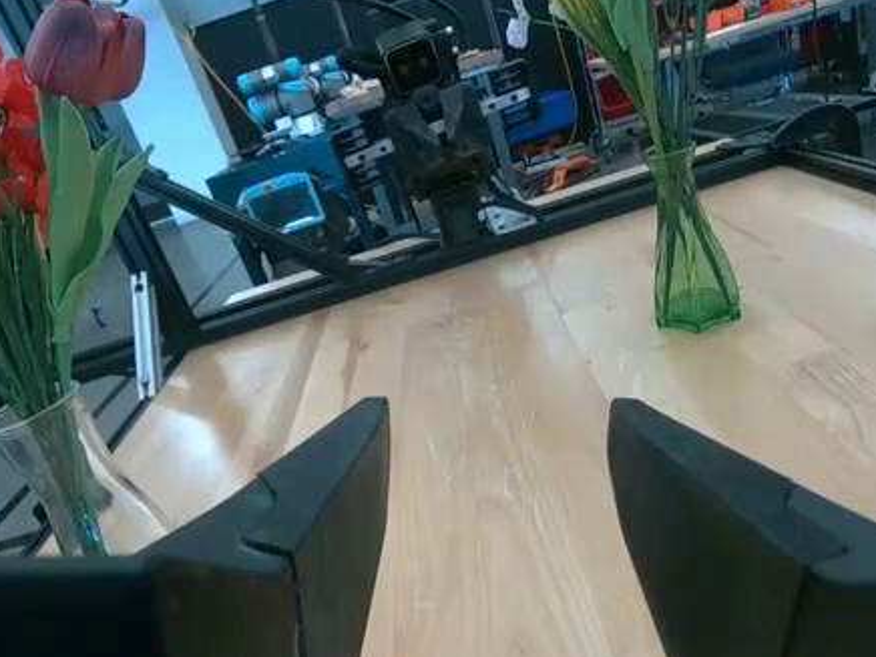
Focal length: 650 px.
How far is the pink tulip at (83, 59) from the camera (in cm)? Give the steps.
Physical size ≈ 4.6 cm
Edges: (66, 95), (109, 9)
Size in the image = √((109 − 66)² + (95 − 9)²) = 96 px
Depth = focal length × physical size / size in the image = 650 × 4.6 / 96 = 31.1 cm
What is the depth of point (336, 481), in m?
0.072
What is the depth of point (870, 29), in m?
3.362
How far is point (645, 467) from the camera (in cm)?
9.0
